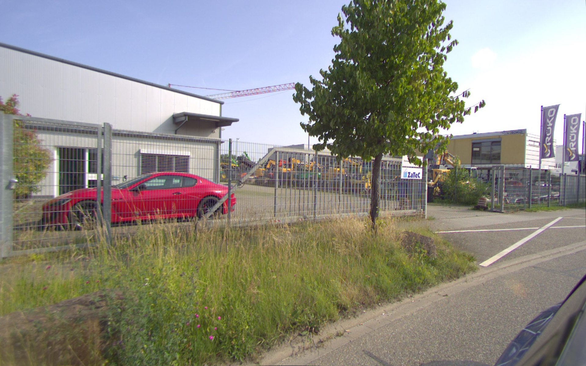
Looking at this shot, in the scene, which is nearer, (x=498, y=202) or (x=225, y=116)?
(x=498, y=202)

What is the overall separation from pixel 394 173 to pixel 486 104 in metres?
5.24

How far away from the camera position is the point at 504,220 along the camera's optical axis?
1134cm

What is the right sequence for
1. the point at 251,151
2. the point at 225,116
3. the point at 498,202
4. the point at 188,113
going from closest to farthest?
the point at 251,151 → the point at 498,202 → the point at 188,113 → the point at 225,116

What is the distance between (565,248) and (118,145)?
15.8 meters

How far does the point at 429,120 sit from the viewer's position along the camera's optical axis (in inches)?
204

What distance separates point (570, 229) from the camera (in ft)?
32.0

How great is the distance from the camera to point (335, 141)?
5349mm

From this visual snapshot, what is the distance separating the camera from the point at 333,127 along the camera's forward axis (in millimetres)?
5388

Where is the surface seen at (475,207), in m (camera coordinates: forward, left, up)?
(15.20, -9.35, -1.36)

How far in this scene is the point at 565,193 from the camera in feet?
62.7

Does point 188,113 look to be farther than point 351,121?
Yes

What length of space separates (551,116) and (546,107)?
0.69 meters

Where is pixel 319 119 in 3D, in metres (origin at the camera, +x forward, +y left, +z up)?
(5.53, -0.55, 1.05)

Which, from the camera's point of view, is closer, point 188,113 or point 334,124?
point 334,124

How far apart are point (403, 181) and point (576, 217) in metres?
9.28

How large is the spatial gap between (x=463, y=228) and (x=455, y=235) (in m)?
1.35

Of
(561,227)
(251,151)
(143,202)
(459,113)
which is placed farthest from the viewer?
(561,227)

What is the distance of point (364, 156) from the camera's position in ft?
20.8

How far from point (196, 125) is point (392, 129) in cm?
2467

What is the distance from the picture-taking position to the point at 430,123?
5057 millimetres

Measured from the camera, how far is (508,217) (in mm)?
12603

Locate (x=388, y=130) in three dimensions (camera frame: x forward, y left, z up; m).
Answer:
(5.23, -1.72, 0.82)
